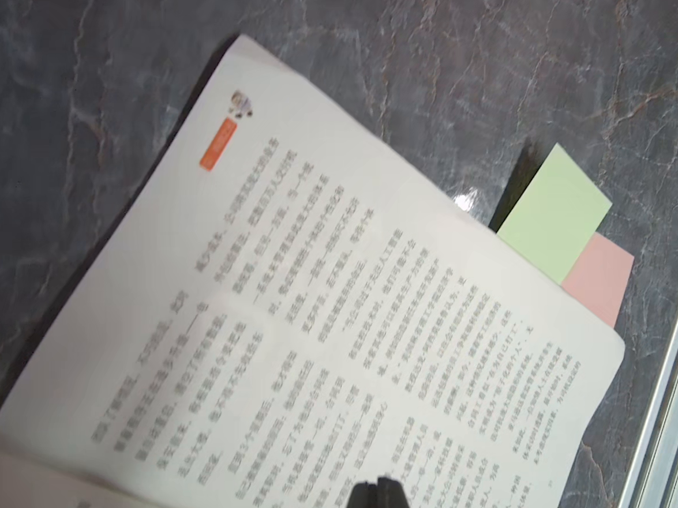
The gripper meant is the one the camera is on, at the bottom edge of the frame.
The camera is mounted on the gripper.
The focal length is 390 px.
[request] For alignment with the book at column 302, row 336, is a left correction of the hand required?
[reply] yes
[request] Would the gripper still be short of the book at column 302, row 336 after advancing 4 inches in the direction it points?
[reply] no
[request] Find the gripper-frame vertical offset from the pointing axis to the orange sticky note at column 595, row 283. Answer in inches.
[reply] down: 0.8 inches
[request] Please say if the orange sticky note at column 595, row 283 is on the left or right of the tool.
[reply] right
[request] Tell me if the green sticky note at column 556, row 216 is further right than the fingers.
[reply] yes
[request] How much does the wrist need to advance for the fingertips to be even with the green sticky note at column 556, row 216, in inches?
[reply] 5.6 inches
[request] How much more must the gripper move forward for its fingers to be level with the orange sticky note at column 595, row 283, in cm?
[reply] 14.6 centimeters
